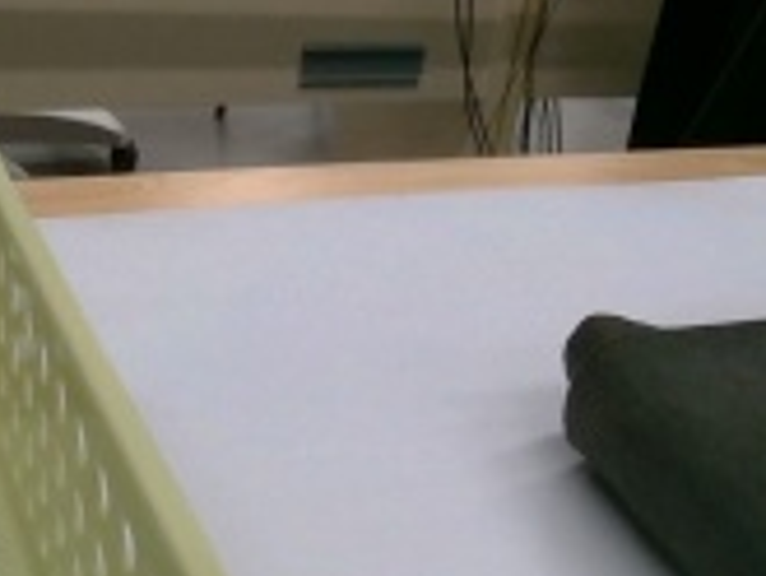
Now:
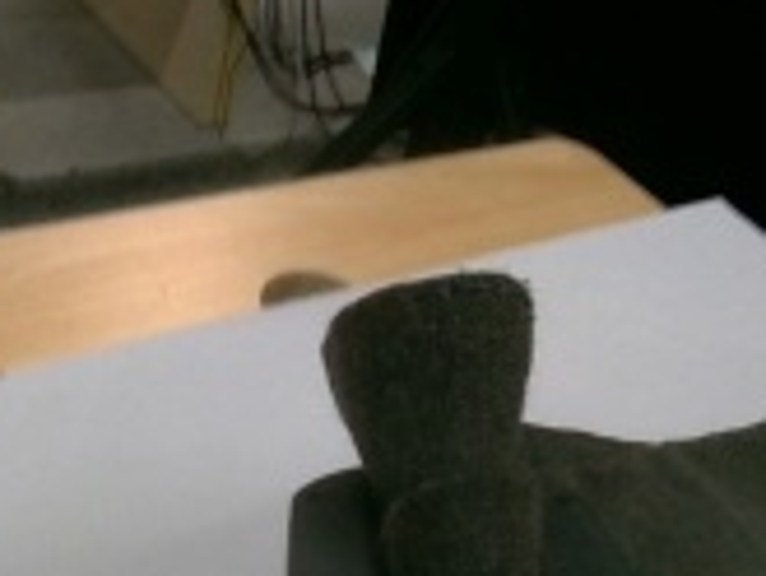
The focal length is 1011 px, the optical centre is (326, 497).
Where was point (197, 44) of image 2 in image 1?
hidden
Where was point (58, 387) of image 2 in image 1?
[433, 207]
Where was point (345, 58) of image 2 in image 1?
hidden
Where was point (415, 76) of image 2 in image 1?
hidden
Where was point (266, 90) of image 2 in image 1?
hidden
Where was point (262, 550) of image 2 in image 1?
[584, 282]
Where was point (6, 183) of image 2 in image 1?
hidden
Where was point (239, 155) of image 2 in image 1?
hidden
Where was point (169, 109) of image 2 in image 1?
hidden
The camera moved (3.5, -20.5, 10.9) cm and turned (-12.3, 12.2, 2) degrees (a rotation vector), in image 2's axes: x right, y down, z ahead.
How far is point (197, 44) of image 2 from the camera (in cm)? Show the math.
Same point in image 1: hidden, so can't triangulate
Estimated depth ≈ 159.5 cm
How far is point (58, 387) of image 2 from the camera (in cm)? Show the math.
Same point in image 1: (433, 207)
Lens distortion: small
With the camera's turn undone = (433, 207) rotated by (12.3, -12.2, -2) degrees = (201, -49)
Disparity in y = -49 - 387 = -436 px
Pixels from centre = -49 - 497 = -546 px
Depth = (focal length · move down - pixels from centre · move ahead) / disparity = (1011 · (-20.5) - (-546) · 10.9) / (-436) = (-20725.5 - (-5951.4)) / (-436) = -14774.1 / (-436) = 33.9 cm
